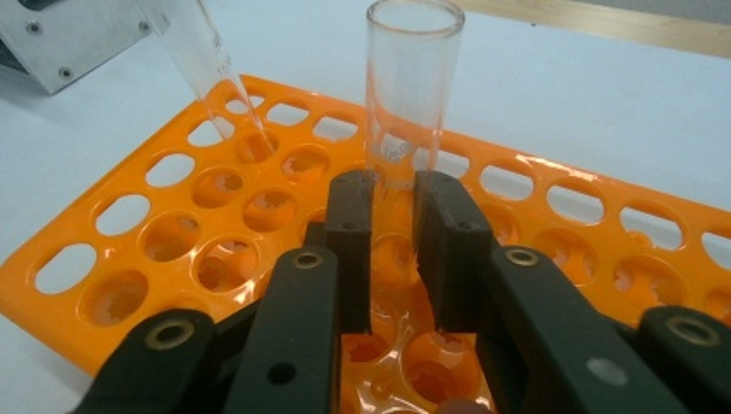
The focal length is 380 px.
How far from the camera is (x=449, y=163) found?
19.6cm

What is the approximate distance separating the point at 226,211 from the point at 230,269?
2.1cm

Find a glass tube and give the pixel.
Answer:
[409, 95]

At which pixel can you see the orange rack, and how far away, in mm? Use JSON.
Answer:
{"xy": [111, 285], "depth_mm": 110}

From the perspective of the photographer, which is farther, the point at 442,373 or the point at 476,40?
the point at 476,40

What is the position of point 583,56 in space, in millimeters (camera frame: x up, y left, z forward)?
(105, -152, 259)

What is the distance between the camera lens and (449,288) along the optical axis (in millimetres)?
79

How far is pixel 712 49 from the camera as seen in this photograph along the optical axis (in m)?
0.293

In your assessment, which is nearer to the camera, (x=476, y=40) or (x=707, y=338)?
(x=707, y=338)

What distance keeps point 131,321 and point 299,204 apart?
57mm

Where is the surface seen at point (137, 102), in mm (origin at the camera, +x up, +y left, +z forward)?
(68, 148, 242)

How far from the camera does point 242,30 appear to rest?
0.296 m

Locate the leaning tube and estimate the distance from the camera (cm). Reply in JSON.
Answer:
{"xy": [202, 57], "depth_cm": 10.5}

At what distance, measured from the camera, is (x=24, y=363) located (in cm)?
14.3

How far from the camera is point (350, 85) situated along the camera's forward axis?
24.6cm

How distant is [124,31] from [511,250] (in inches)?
12.66

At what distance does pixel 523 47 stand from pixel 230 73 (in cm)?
23.2

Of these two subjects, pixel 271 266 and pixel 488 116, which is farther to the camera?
pixel 488 116

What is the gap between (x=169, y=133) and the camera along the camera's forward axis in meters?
0.148

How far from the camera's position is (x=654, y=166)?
194 mm
